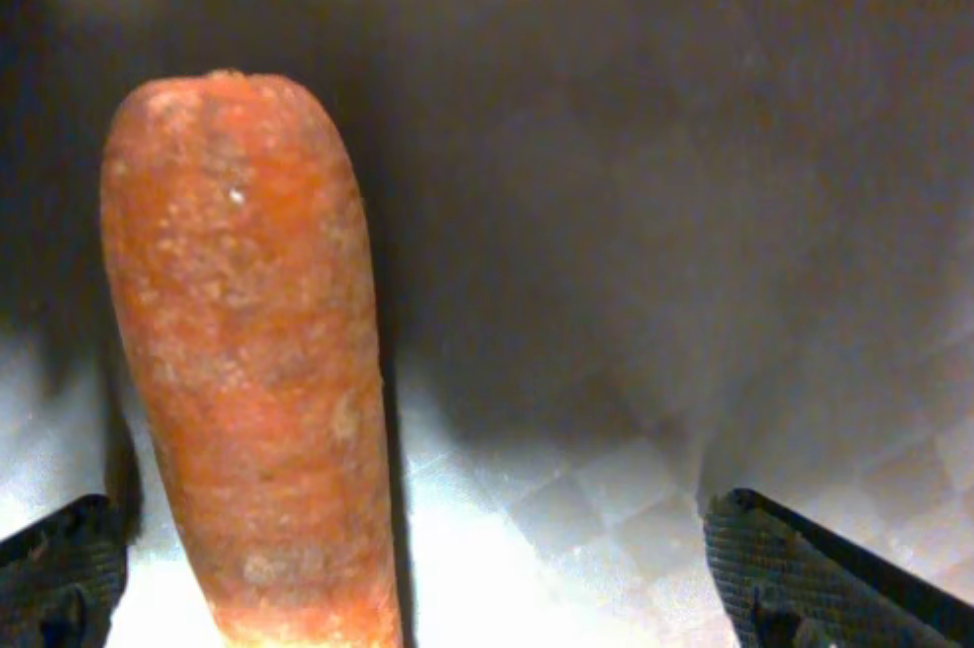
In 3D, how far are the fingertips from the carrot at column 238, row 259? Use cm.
It's 5.3 cm.
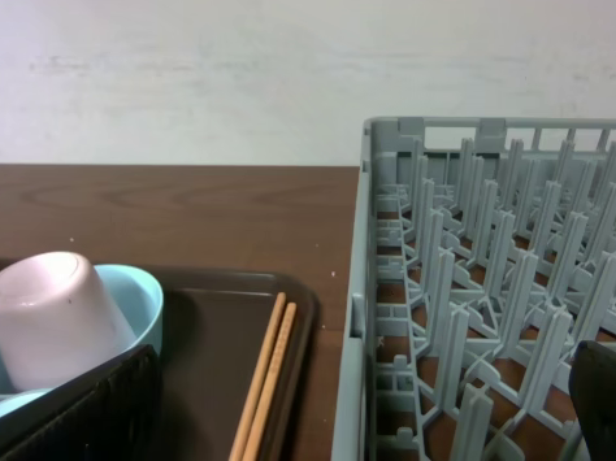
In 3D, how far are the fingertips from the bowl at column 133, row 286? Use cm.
It's 27.3 cm.
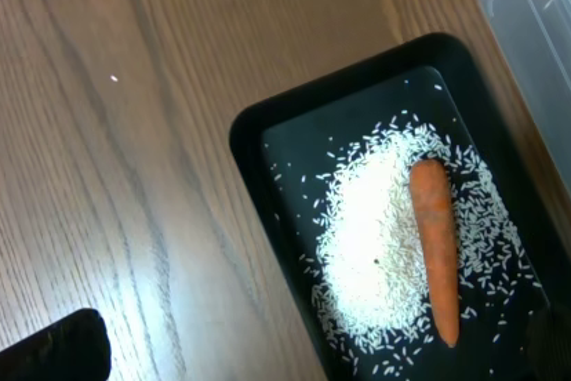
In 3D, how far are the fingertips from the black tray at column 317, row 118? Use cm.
It's 27.0 cm.
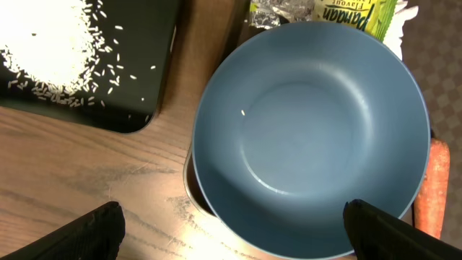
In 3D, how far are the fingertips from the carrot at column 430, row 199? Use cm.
It's 24.2 cm.
